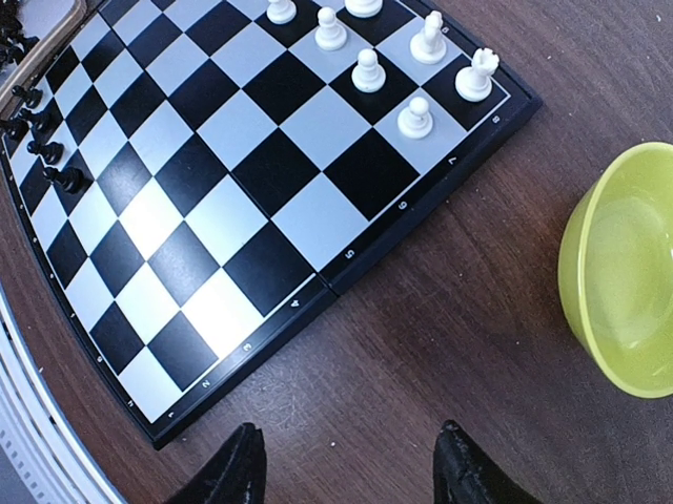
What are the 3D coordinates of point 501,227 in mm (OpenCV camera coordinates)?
(79, -11, 166)

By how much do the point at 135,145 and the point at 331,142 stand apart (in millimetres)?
111

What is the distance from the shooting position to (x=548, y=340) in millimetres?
161

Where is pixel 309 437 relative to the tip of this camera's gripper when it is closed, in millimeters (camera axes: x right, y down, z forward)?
(-19, 45, 79)

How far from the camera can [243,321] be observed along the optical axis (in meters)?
0.160

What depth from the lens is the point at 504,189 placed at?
0.547 ft

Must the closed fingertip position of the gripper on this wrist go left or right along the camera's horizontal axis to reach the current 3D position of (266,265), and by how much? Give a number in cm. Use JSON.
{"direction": "left", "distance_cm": 3.6}

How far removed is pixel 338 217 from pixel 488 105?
91 mm

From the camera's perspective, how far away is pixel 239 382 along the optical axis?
0.161 metres

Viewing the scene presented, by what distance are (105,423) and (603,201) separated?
1.078 ft

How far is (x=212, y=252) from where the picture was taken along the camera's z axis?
0.533 ft

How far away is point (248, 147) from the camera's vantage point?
0.163 meters

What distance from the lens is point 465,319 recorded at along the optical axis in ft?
0.545

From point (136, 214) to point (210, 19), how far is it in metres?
0.120

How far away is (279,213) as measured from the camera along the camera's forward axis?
0.525 feet

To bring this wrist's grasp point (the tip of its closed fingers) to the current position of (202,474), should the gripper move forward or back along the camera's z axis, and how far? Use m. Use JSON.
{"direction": "back", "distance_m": 0.028}

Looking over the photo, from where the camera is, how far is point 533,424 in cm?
16.0

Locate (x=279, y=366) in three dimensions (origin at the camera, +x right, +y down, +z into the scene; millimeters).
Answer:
(-32, 60, 174)

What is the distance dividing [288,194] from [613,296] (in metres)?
0.178

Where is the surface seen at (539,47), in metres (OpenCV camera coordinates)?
(0.118, -0.120, 0.167)

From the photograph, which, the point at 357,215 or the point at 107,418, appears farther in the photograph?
the point at 107,418

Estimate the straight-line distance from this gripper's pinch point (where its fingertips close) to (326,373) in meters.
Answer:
0.081

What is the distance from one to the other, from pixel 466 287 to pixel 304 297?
7.8cm

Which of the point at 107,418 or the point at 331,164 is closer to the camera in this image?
the point at 331,164
